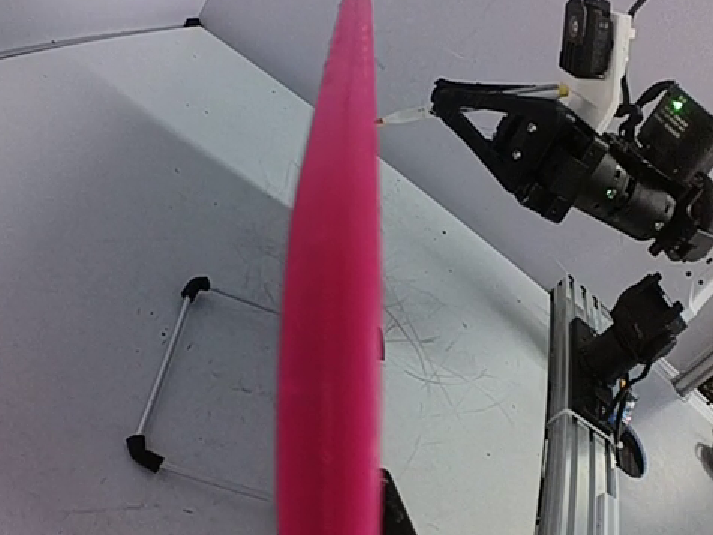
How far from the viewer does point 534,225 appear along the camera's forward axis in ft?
2.447

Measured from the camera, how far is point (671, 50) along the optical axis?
0.567 m

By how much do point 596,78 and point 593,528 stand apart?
0.404 metres

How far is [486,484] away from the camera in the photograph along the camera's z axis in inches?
16.12

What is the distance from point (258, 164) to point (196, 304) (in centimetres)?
23.1

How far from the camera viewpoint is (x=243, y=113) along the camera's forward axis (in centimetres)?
62.1

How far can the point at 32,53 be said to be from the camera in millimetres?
461

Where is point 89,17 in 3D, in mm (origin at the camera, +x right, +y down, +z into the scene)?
(-352, -322, 548)

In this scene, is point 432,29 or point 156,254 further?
point 432,29

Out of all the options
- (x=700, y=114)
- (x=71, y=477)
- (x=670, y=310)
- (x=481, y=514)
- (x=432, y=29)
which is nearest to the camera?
(x=71, y=477)

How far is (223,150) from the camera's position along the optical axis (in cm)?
54.0

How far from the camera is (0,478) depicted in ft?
0.703

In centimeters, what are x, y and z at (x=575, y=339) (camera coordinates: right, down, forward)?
(29.6, 10.0, 64.3)

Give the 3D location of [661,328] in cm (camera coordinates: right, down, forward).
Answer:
(34.7, 7.5, 51.1)

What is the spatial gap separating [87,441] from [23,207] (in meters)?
0.195

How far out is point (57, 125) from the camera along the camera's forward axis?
1.363 feet

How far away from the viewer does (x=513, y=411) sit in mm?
501

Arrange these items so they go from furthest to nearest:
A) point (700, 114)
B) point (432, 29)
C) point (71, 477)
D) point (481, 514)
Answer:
point (432, 29)
point (481, 514)
point (700, 114)
point (71, 477)

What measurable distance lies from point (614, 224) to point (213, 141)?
416 millimetres

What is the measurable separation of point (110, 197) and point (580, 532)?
523 mm

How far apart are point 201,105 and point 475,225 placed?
441mm

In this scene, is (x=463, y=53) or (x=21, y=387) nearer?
(x=21, y=387)

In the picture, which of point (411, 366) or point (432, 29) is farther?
point (432, 29)
